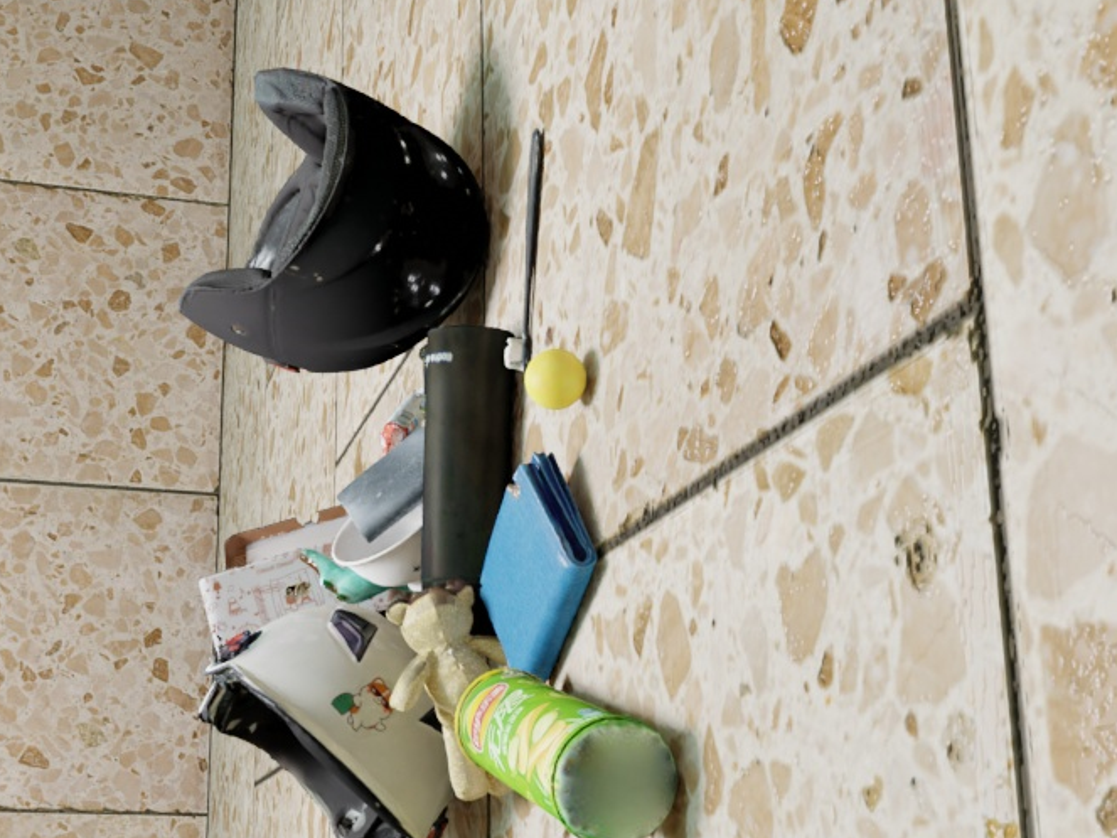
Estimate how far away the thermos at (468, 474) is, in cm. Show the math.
Opposite edges: (470, 325), (466, 584)
Real size parallel to the image plane ≈ 19.5 cm
Size in the image = √((470 - 466)² + (584 - 325)²) = 259 px
Focal length ≈ 1550 px
Depth = focal length × real size / size in the image = 1550 × 19.5 / 259 = 116.7 cm
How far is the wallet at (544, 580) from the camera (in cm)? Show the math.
Opposite edges: (565, 477), (506, 660)
Real size parallel to the image plane ≈ 12.9 cm
Size in the image = √((565 - 506)² + (660 - 477)²) = 192 px
Depth = focal length × real size / size in the image = 1550 × 12.9 / 192 = 104.1 cm
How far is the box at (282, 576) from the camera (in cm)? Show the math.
Opposite edges: (199, 580), (348, 521)
Real size parallel to the image plane ≈ 15.0 cm
Size in the image = √((348 - 199)² + (580 - 521)²) = 160 px
Depth = focal length × real size / size in the image = 1550 × 15.0 / 160 = 145.3 cm
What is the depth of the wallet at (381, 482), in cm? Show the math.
Opposite edges: (421, 432), (352, 533)
Real size parallel to the image plane ≈ 9.9 cm
Size in the image = √((421 - 352)² + (533 - 432)²) = 122 px
Depth = focal length × real size / size in the image = 1550 × 9.9 / 122 = 125.8 cm
